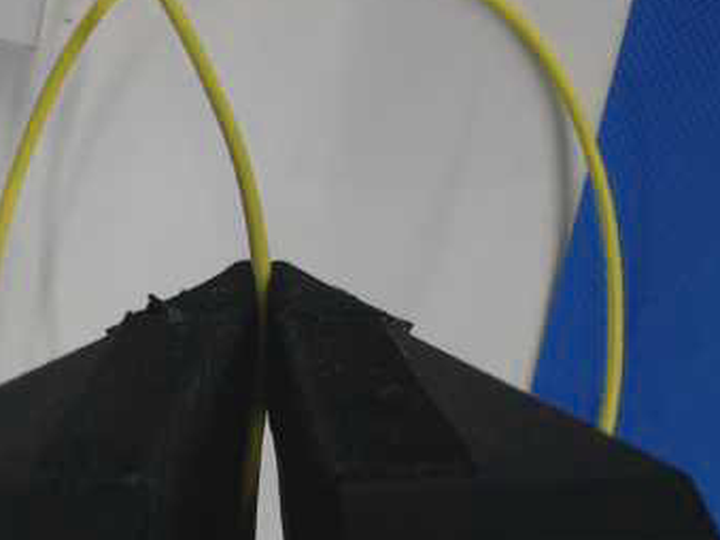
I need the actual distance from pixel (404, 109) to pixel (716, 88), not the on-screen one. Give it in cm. ~5.3 cm
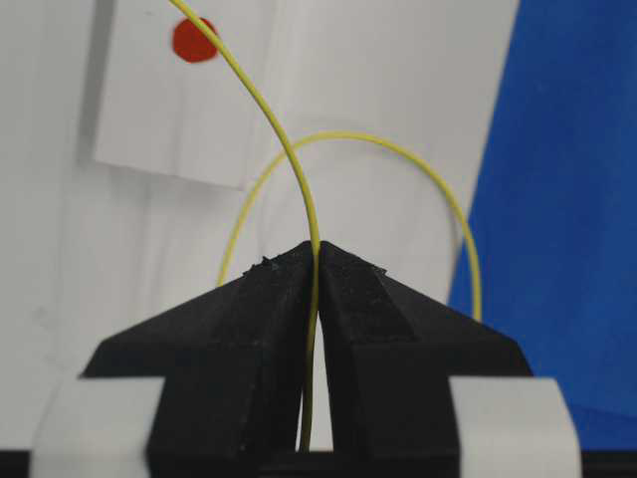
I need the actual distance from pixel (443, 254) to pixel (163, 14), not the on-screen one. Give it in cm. ~14.1 cm
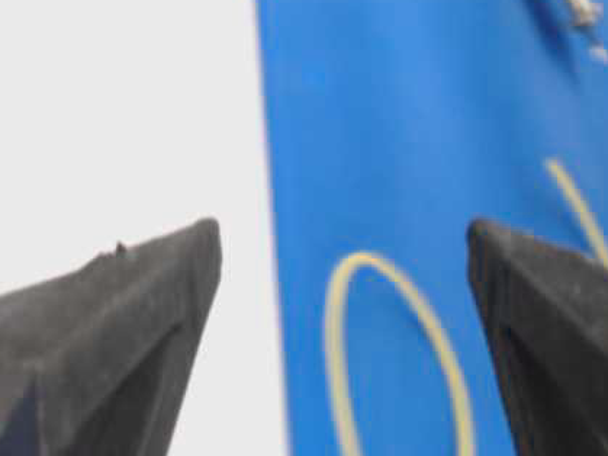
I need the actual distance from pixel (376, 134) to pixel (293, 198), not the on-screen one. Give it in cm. ~4.4 cm
